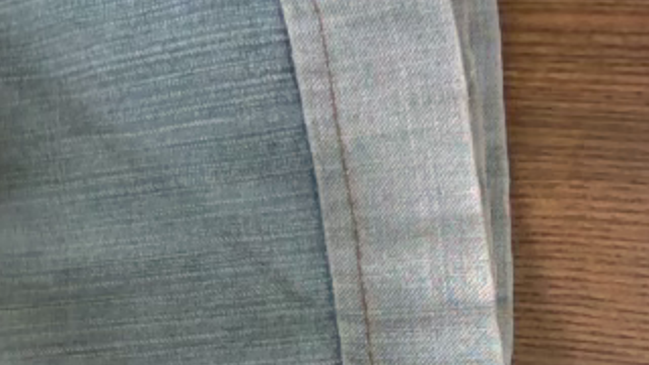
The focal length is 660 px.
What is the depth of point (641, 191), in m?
0.142
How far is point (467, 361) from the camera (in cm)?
15.0
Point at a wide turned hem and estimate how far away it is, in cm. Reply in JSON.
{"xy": [392, 173], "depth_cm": 14.9}
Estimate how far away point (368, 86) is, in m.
0.147
